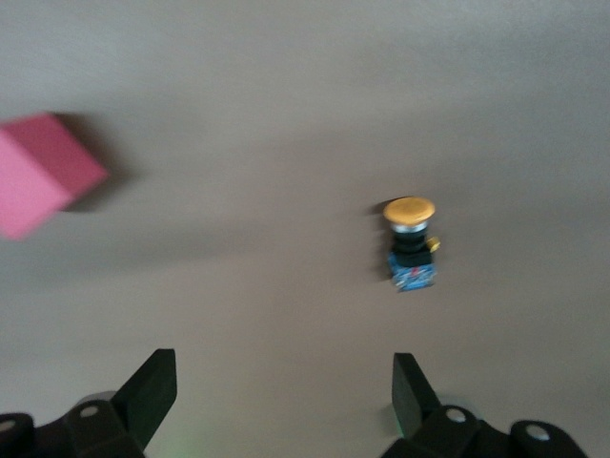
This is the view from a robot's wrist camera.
<question>What is the separation between the fingertips and the pink cube? Answer in centimetres.</question>
<answer>20.9 centimetres</answer>
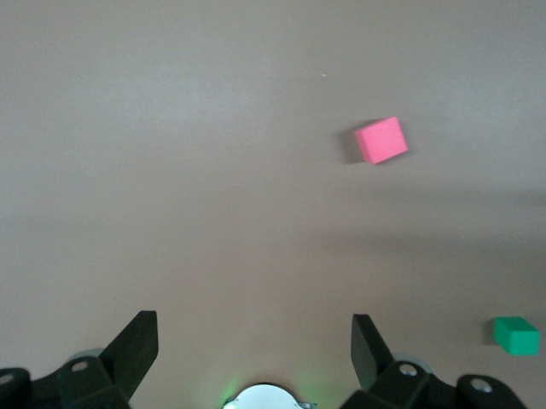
<question>What is the separation between the fingertips and the pink cube? Answer in centimetres.</question>
<answer>44.6 centimetres</answer>
